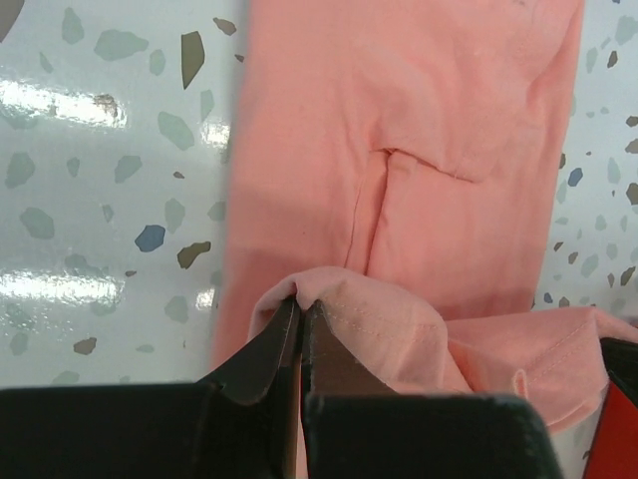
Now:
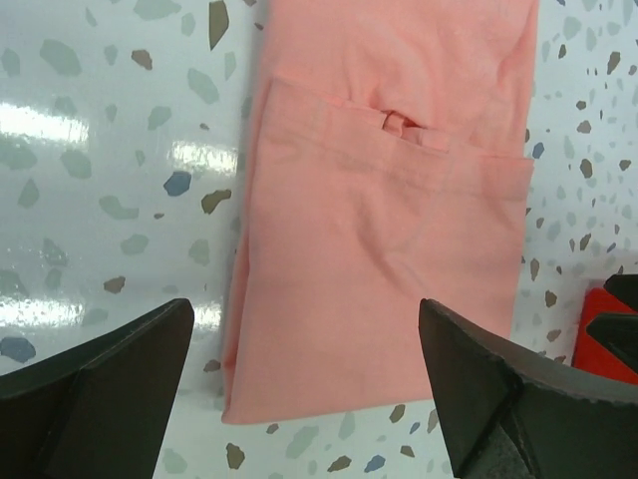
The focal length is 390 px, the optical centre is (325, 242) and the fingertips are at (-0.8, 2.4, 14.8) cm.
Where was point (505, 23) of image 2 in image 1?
[540, 34]
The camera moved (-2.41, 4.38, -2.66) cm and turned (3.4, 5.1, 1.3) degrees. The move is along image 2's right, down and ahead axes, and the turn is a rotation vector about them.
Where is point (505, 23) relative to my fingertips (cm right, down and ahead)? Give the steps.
Same point in image 1: (540, 34)
Lens distortion: small
Without the rotation = (540, 34) rotated by (-3.4, -5.1, -1.3) degrees = (487, 67)
Disparity in y = 67 − 23 = 44 px
Pixels from centre = 67 − 242 = -175 px
Depth = (focal length × move down − pixels from centre × move ahead) / disparity = (390 × 4.38 − (-175) × (-2.66)) / 44 = (1708.2 − 465.5) / 44 = 1242.7 / 44 = 28.2 cm
Right of the camera ≈ 13.2 cm
Down from the camera ≈ -16.1 cm
From the fingertips = (right, down, depth) − fingertips = (13.2, -16.1, 28.2) − (-0.8, 2.4, 14.8) = (14.0, -18.5, 13.4) cm
Between the fingers? no
